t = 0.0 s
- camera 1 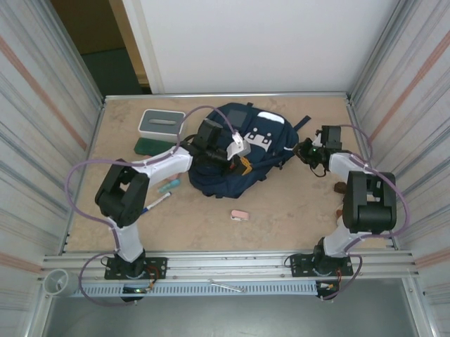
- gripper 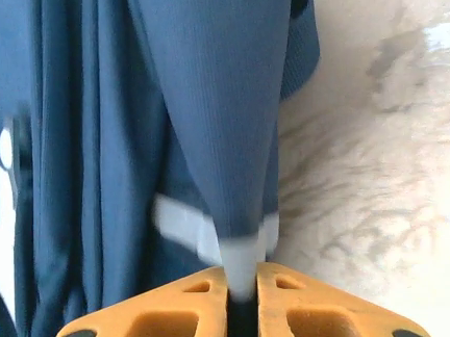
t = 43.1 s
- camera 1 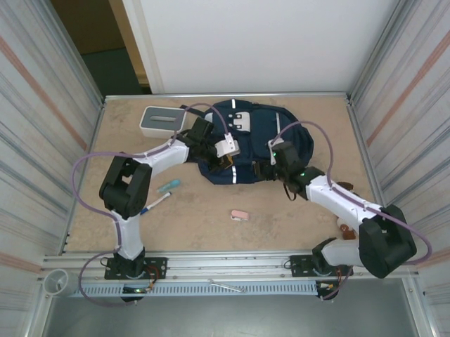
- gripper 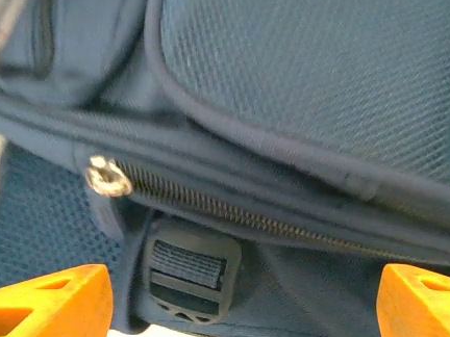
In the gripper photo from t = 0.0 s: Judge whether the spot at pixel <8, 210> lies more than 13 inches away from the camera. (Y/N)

N

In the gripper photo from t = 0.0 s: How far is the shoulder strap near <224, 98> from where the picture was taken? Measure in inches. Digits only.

3.5

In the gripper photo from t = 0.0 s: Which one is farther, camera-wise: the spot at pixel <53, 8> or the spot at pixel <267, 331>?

spot at pixel <53, 8>

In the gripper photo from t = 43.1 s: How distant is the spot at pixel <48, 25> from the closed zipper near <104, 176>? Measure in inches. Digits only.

2.7

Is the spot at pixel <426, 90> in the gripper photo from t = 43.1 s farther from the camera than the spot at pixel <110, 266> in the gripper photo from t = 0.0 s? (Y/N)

N

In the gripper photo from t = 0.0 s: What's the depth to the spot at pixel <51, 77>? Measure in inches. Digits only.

5.9

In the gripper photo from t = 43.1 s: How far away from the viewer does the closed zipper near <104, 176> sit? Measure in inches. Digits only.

4.8

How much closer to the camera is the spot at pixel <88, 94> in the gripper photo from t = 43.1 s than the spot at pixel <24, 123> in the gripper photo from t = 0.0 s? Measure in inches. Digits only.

1.9

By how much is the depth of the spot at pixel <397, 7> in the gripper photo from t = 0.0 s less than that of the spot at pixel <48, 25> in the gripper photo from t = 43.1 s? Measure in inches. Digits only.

0.8

